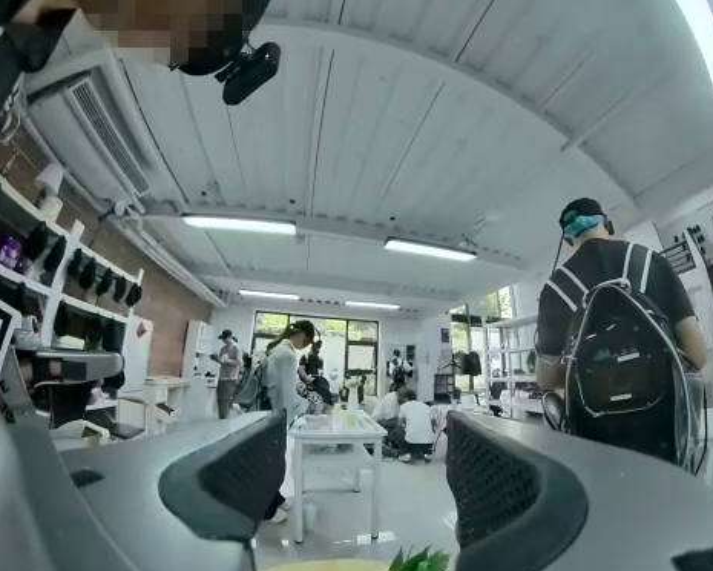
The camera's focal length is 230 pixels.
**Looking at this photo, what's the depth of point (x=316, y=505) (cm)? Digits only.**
138.5

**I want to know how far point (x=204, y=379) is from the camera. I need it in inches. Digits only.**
149.9

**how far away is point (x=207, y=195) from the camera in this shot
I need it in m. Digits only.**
2.266

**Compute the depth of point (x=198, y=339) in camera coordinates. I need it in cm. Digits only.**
412.2

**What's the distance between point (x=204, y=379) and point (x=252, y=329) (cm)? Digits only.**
152.9

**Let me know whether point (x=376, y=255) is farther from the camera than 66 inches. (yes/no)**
Yes.

